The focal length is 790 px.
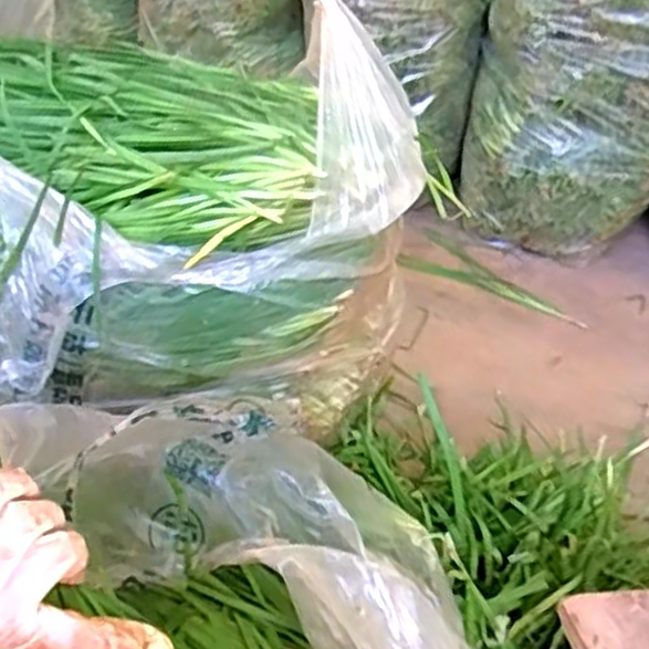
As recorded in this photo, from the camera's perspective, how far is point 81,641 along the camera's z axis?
1.036 feet

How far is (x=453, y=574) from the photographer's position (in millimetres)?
631

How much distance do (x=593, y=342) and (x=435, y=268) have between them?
269 mm

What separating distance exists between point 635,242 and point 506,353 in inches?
16.59

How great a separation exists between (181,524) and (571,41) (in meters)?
1.020

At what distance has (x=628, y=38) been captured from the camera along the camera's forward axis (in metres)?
1.259

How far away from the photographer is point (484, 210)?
141.7 centimetres

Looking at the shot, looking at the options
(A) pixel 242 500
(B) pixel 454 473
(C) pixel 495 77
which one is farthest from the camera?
(C) pixel 495 77

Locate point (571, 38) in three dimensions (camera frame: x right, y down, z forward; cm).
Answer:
(36.2, -43.1, 127.1)

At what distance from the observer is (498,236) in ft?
4.737

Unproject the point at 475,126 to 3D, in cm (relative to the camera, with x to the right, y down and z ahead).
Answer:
(25.1, -34.0, 142.0)

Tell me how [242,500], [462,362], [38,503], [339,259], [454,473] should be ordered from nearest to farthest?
[38,503] < [242,500] < [339,259] < [454,473] < [462,362]

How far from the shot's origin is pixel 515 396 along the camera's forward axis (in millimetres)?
1164

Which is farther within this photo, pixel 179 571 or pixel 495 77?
pixel 495 77

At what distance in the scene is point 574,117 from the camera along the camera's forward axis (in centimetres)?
131.8

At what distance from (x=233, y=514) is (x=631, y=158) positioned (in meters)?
1.026

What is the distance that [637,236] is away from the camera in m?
1.503

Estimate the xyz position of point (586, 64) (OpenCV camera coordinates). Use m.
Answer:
(0.387, -0.394, 1.284)

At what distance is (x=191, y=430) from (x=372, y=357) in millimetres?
260

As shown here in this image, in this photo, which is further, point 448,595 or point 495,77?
point 495,77

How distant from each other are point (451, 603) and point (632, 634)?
17.8 centimetres

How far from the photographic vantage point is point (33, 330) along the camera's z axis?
62.8 centimetres

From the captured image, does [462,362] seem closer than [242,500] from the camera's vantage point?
No
